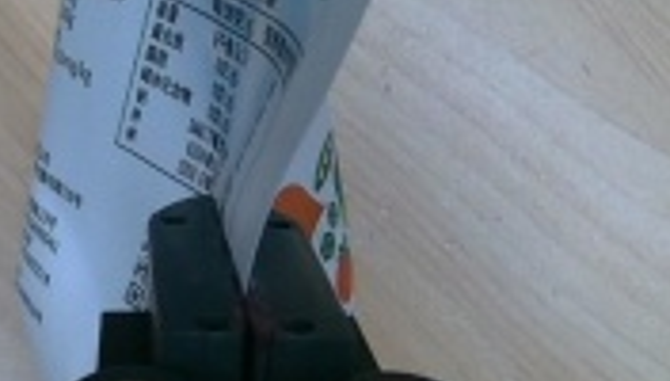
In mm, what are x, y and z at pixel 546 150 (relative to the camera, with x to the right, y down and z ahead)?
(57, -11, 252)

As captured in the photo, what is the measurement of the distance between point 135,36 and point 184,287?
5.6cm

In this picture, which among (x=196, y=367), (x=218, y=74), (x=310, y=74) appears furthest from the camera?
(x=218, y=74)

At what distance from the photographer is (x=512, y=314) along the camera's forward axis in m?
0.25

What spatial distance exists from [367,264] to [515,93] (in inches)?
2.51

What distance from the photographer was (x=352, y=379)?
7.8 cm

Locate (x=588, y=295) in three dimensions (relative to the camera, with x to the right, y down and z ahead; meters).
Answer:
(0.069, 0.030, 0.252)

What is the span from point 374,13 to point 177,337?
0.18 m

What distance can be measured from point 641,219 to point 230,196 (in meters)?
0.17

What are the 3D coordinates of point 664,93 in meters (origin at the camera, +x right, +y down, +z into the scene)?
(0.090, -0.027, 0.260)

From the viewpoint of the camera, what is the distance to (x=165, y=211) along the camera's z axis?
114 millimetres

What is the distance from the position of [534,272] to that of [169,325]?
0.18 meters

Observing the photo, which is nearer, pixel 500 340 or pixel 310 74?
pixel 310 74

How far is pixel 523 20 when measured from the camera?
252 millimetres

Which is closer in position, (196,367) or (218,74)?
(196,367)

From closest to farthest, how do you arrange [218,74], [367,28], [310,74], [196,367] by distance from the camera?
[196,367], [310,74], [218,74], [367,28]

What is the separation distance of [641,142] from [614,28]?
3.3cm

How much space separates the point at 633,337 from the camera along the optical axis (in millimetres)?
254

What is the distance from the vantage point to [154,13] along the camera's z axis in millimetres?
125

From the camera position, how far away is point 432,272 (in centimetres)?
24.3

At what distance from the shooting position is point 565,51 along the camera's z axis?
0.834ft

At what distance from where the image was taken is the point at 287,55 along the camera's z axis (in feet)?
0.34

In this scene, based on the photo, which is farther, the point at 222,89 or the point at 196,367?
the point at 222,89
